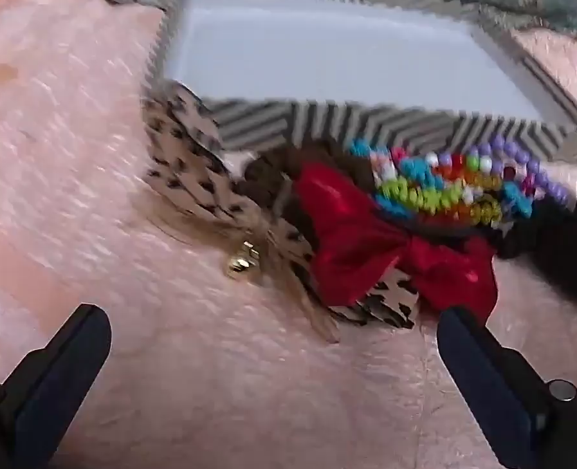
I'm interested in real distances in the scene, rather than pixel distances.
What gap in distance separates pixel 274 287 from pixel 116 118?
15.6 cm

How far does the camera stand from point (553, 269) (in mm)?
170

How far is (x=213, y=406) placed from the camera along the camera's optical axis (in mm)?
136

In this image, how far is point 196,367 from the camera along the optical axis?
14.4 centimetres

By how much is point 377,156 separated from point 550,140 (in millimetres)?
140

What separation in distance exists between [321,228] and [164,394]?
0.283 feet

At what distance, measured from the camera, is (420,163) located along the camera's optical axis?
0.690ft

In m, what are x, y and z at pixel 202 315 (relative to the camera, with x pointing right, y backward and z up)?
(-0.035, -0.157, -0.034)

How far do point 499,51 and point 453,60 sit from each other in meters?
0.068

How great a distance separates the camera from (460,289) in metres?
0.152

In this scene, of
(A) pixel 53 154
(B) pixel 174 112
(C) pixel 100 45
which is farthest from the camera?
(C) pixel 100 45

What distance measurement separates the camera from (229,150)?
0.222 meters

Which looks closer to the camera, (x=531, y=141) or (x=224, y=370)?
(x=224, y=370)

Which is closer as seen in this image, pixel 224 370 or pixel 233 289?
pixel 224 370

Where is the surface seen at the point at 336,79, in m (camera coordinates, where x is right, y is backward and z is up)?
(0.038, -0.284, 0.118)

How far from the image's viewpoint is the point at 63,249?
0.166m

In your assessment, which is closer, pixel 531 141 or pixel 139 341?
pixel 139 341

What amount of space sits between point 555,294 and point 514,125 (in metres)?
0.113

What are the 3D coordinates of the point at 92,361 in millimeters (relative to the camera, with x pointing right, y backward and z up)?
(-52, -93, -35)

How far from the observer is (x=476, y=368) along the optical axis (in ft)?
0.284

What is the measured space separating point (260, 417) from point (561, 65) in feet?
1.629

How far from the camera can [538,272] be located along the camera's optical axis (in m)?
0.185

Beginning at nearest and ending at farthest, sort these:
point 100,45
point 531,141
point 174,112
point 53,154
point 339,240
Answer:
point 339,240 → point 174,112 → point 53,154 → point 531,141 → point 100,45
